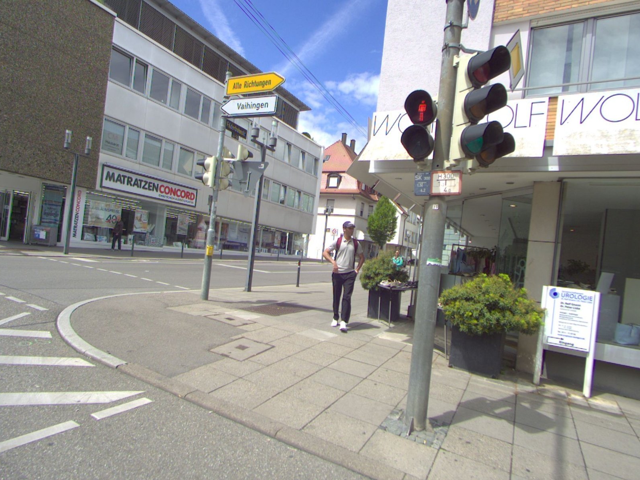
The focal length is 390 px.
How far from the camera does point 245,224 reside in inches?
1208

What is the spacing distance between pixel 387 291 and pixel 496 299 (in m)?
3.20

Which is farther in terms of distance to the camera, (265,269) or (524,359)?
(265,269)

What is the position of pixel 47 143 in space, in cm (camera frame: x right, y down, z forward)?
(-1146, -389, 1605)

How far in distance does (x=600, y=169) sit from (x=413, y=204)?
4846mm

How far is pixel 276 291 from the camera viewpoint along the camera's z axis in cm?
1140

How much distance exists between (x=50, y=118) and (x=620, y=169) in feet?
62.5

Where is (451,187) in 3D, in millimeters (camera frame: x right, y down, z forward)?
(1106, -428, 3435)

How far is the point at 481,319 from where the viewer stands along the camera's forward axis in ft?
16.4

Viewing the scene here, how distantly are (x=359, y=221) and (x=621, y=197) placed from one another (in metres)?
40.8

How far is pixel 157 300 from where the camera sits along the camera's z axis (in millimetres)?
7449

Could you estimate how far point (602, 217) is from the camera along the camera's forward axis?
7.87 meters

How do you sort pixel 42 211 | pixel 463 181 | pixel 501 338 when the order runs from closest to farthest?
pixel 463 181, pixel 501 338, pixel 42 211

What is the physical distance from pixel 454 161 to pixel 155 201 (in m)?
20.7

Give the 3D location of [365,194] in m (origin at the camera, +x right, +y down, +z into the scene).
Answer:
(5.25, -5.13, 47.13)

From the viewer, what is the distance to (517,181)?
18.9 ft

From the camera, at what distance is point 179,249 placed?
76.9ft

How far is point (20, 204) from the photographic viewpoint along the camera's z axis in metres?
24.7

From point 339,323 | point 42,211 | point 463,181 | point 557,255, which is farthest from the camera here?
point 42,211

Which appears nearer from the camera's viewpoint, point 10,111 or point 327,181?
point 10,111

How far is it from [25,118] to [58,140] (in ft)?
4.66

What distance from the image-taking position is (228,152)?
27.2 feet

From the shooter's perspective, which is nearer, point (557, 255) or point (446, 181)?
point (446, 181)
